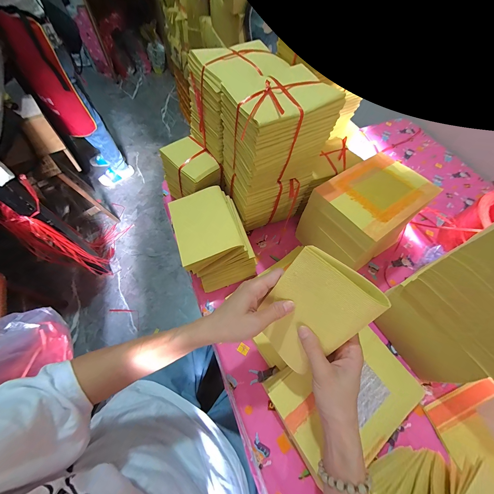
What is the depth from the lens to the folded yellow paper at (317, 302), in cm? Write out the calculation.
Edges: (281, 367), (378, 288)
Physical span across the line of sight ~ 16.0 cm
Span in the image = sqrt((378 - 281)**2 + (367 - 288)**2) = 125 px
Focal length ~ 220 px
Distance from the camera = focal length * physical span / span in the image = 220 * 16.0 / 125 = 28.2 cm
